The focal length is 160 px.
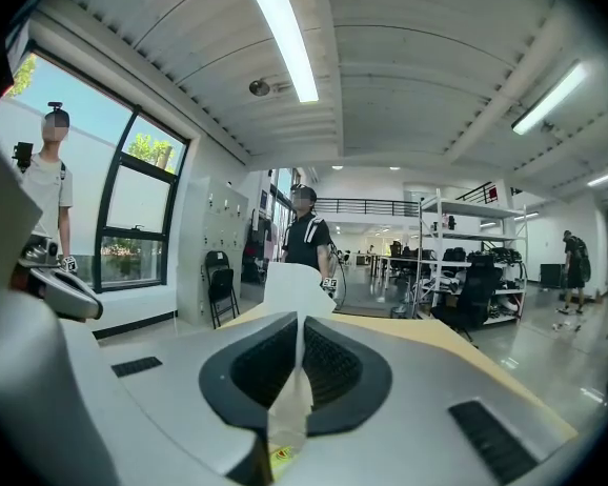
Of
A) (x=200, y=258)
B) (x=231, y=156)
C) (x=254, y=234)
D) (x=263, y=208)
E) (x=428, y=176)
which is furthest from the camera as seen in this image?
(x=428, y=176)

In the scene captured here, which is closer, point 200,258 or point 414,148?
point 200,258

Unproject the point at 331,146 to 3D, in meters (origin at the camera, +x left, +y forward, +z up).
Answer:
(-0.455, 2.338, 1.582)

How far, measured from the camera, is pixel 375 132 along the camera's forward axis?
73.95 inches

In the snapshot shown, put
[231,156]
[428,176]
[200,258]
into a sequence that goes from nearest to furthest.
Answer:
[200,258], [231,156], [428,176]

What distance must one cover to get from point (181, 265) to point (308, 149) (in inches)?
101.49

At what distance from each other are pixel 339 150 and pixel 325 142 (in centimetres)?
30.4

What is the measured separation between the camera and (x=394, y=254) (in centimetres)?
397.7

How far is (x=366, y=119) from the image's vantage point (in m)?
1.675

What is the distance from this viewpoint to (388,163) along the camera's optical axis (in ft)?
7.231

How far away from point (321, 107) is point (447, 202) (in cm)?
201.8

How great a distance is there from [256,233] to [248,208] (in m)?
0.539

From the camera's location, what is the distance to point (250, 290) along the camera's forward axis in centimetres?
272.8

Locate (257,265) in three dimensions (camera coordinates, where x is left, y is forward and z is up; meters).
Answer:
(0.922, 3.054, -0.448)

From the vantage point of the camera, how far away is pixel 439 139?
1.651 m

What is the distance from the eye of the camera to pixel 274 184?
414.9 centimetres

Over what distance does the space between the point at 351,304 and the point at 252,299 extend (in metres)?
1.716

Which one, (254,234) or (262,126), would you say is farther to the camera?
(254,234)

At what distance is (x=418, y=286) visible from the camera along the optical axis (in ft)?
6.741

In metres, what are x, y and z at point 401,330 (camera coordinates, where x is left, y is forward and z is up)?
(-0.436, 0.599, -0.399)

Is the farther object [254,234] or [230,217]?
[254,234]

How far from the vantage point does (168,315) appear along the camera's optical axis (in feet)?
5.248

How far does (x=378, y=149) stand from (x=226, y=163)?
2.544 m
